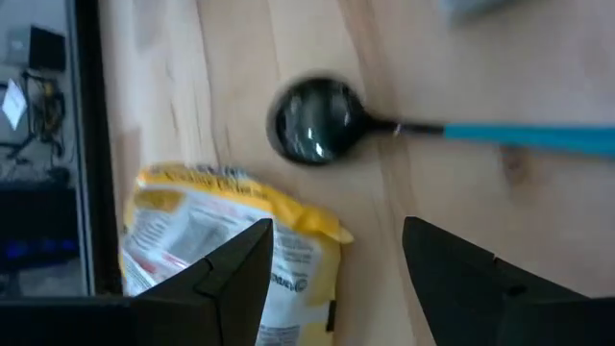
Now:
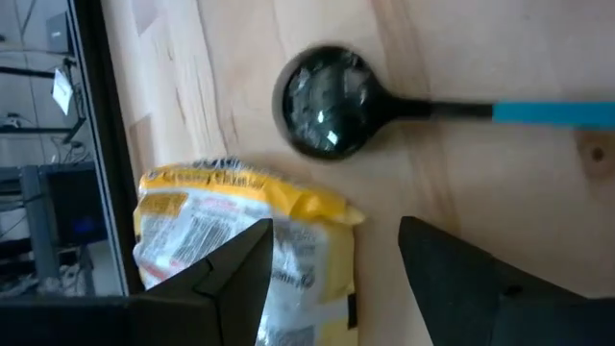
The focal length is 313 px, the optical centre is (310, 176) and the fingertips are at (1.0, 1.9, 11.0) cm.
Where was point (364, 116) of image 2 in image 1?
[347, 135]
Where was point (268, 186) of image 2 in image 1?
[272, 198]
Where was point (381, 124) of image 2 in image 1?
[360, 140]
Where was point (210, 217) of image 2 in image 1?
[209, 219]
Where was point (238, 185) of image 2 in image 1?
[241, 192]
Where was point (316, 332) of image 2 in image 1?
[301, 330]
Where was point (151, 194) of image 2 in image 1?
[148, 189]
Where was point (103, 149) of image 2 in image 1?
[86, 155]
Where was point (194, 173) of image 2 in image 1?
[194, 175]
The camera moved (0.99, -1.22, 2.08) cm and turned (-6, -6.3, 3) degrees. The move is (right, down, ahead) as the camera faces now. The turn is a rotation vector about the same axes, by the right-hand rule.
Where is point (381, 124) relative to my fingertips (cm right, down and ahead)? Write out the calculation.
Same point in image 1: (360, 140)
Lens distortion: small
Without the rotation = (360, 140) rotated by (6, 6.3, -3) degrees = (394, 101)
Disparity in y = 101 − 124 = -23 px
Pixels from centre = 101 − 176 = -75 px
Depth = (focal length × move down − pixels from centre × move ahead) ÷ disparity = (313 × (-1.22) − (-75) × 2.08) ÷ (-23) = (-381.86 − (-156)) ÷ (-23) = -225.86 ÷ (-23) = 9.8 cm
Right of the camera = (x − centre x) × depth ÷ focal length = (381 − 310) × 9.8 ÷ 313 = 2.2 cm
Down from the camera = (y − centre y) × depth ÷ focal length = (124 − 176) × 9.8 ÷ 313 = -1.6 cm
From the fingertips = (right, down, depth) − fingertips = (2.2, -1.6, 9.8) − (1.0, 1.9, 11.0) = (1.2, -3.5, -1.2) cm
Between the fingers? no
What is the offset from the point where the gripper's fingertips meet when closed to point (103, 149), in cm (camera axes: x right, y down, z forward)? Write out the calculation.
Same point in image 1: (86, 155)
Lens distortion: small
Without the rotation = (86, 155) rotated by (6, 6.3, -3) degrees = (131, 135)
Disparity in x = 131 − 103 = 28 px
Pixels from centre = 131 − 310 = -179 px
Depth = (focal length × move right − pixels from centre × move ahead) ÷ disparity = (313 × 0.99 − (-179) × 2.08) ÷ 28 = (309.87 − (-372.32)) ÷ 28 = 682.19 ÷ 28 = 24.4 cm
Right of the camera ≈ -16.3 cm
Down from the camera ≈ -2.1 cm
From the fingertips = (right, down, depth) − fingertips = (-16.3, -2.1, 24.4) − (1.0, 1.9, 11.0) = (-17.3, -4.0, 13.4) cm
Between the fingers? no
